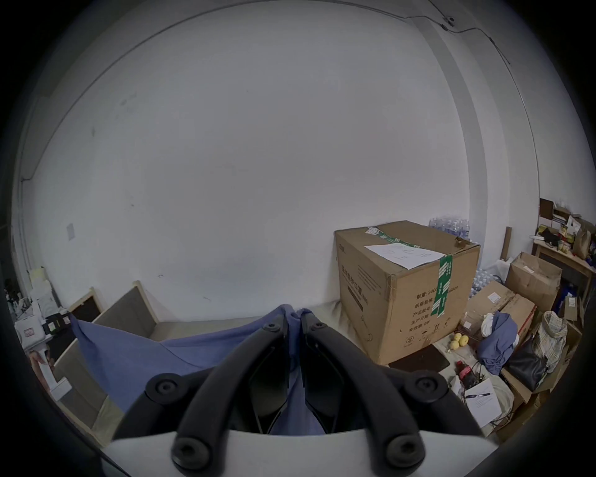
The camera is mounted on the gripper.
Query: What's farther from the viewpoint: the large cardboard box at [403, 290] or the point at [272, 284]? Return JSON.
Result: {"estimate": "point at [272, 284]"}
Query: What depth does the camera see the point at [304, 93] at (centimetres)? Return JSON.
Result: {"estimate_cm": 82.4}
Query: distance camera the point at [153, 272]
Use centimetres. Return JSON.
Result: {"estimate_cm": 93.6}
